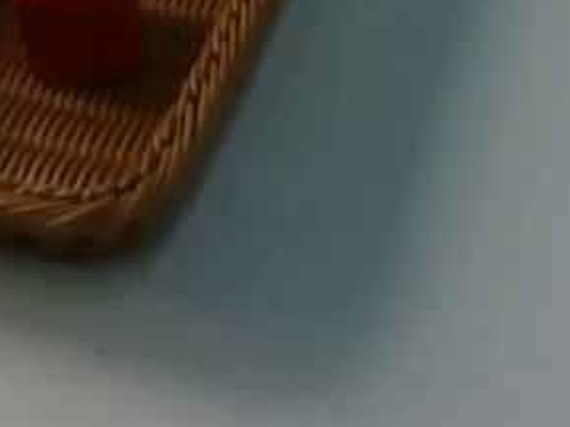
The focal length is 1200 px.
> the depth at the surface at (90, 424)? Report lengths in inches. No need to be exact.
17
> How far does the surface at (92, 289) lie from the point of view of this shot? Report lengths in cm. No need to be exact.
48
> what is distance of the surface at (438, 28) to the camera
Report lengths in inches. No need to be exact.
23
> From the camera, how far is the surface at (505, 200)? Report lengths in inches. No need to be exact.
20
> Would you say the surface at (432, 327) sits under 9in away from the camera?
No
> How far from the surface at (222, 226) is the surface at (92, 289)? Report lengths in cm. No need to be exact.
6
